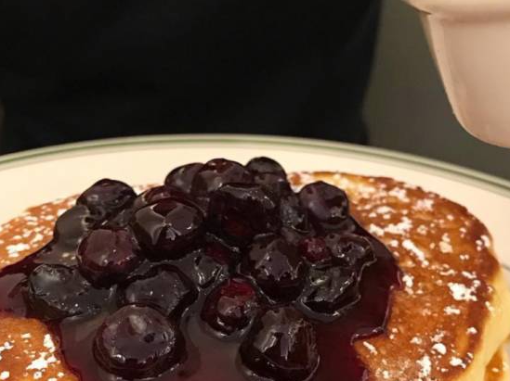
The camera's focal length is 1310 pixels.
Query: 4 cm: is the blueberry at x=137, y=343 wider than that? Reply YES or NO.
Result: NO
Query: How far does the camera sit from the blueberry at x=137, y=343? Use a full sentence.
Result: The range from the camera to the blueberry at x=137, y=343 is 25.7 cm.
